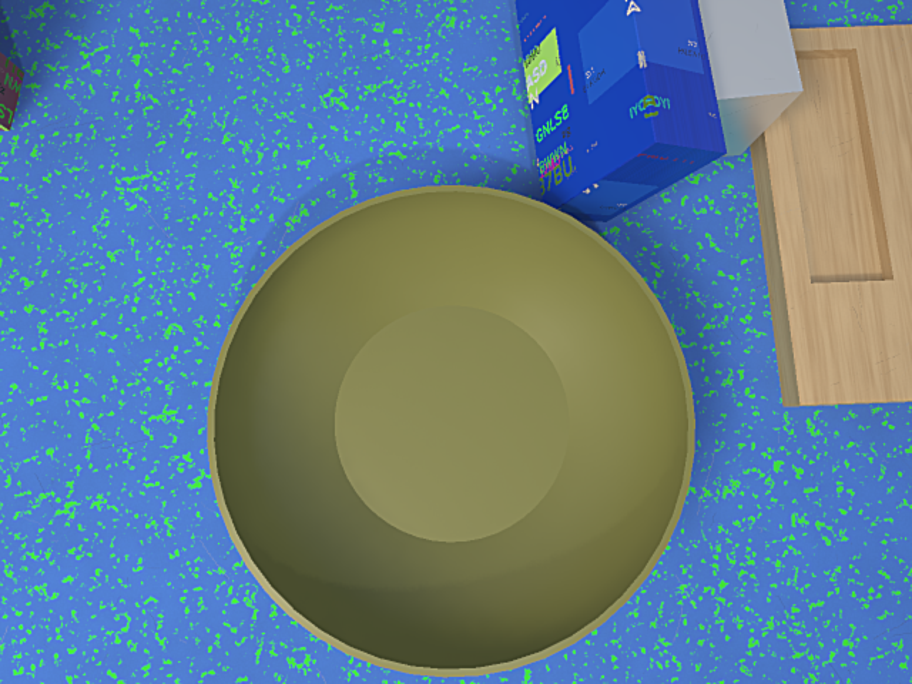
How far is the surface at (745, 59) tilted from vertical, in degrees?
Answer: 90°
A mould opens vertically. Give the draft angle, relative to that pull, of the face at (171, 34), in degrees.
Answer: 90°
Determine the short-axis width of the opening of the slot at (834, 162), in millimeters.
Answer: 42 mm
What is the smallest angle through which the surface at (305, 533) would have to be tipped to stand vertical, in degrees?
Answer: 42°
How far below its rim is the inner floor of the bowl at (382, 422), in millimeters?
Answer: 52 mm
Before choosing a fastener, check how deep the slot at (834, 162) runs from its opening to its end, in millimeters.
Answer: 8 mm
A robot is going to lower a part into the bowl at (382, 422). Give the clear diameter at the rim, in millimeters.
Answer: 200 mm
